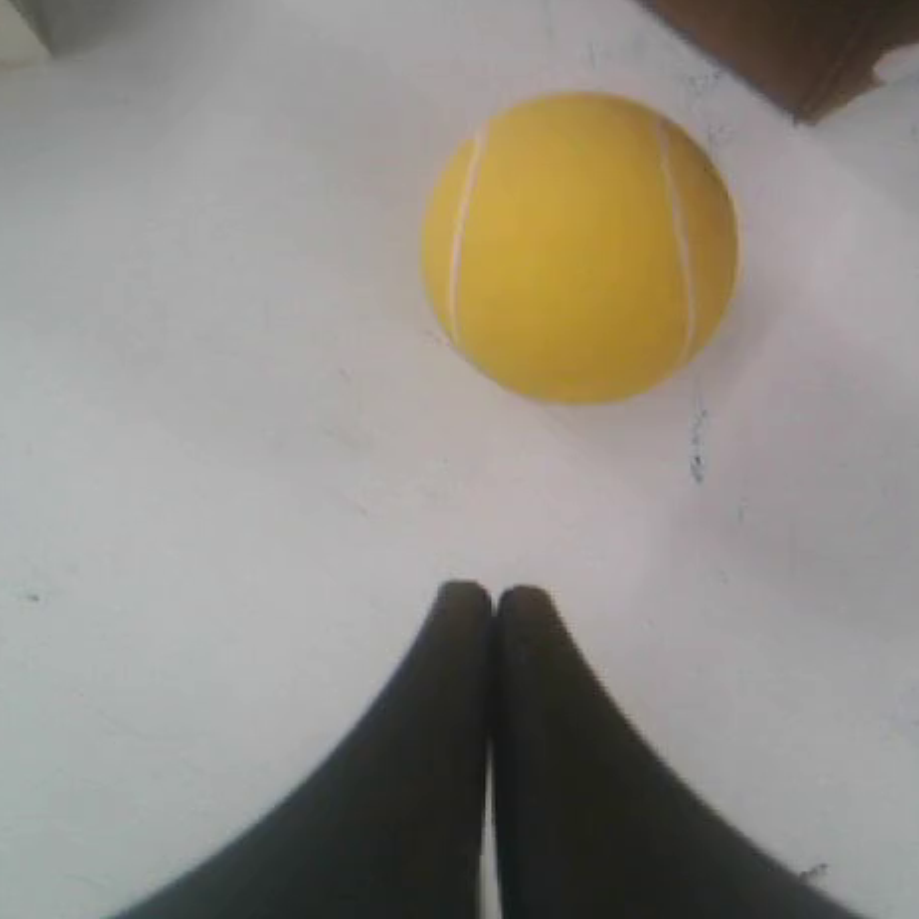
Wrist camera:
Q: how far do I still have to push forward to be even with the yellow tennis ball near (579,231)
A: 58 mm
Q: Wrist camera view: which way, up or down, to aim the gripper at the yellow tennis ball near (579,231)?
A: Up
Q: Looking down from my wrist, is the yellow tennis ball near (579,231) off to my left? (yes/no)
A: No
